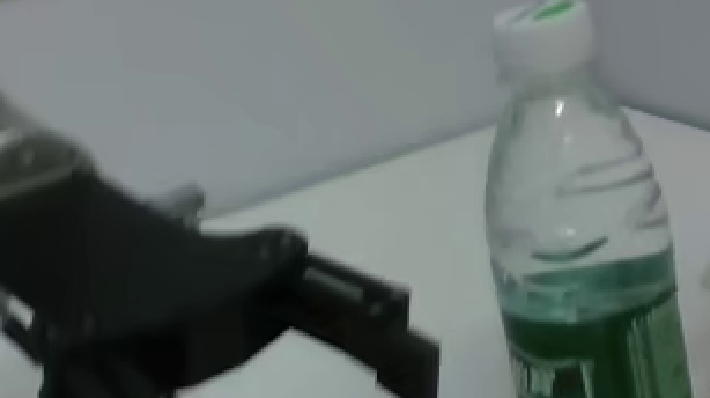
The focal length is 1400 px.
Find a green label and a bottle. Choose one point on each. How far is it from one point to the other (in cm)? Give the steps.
Green label: at (602, 382), depth ~ 46.0 cm
Bottle: at (577, 207), depth ~ 44.6 cm
Offset in the image plane ~ 5.8 cm
Depth offset = 46.0 - 44.6 = 1.4 cm
Total distance = sqrt(offset in the image plane**2 + depth offset**2) = sqrt(5.8**2 + 1.4**2) = 6.0 cm
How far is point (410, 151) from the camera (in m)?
0.950
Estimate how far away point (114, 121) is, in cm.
87.8
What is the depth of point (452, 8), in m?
0.927
